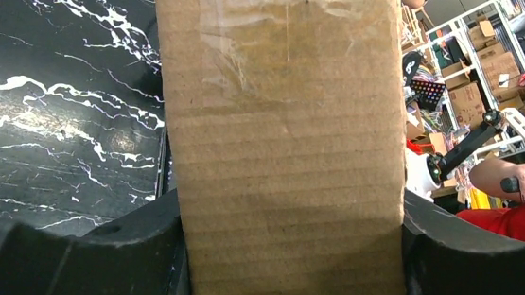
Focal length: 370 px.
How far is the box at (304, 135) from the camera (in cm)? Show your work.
Actual size: about 5.2 cm
Endpoints: (172, 149), (403, 126)
Size in pixels = sqrt((403 - 172)^2 + (149 - 126)^2) = 232 px
Distance from the camera = focal length * actual size / size in pixels = 370 * 5.2 / 232 = 8.3 cm
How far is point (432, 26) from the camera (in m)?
4.45
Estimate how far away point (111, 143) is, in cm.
43.8
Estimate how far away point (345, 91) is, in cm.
8.1
